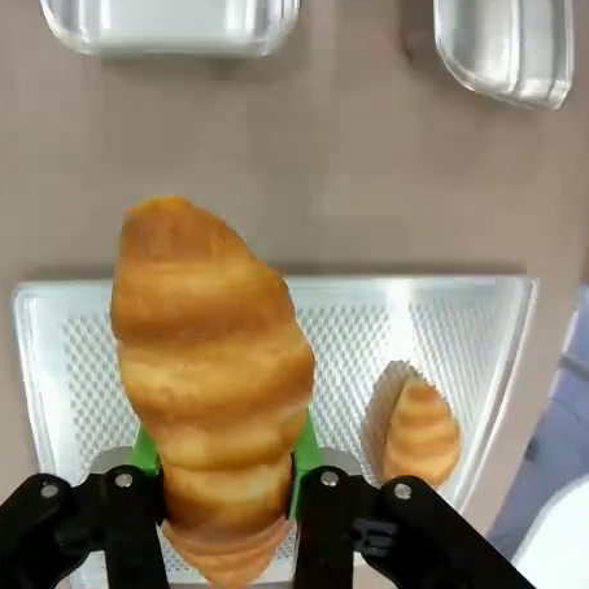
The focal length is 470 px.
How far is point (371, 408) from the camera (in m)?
0.360
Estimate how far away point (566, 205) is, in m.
0.338
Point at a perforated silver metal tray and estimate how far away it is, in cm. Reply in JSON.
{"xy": [452, 328], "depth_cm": 35.1}
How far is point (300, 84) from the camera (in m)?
0.271
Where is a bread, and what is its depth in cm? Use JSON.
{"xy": [216, 354], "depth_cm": 9.9}
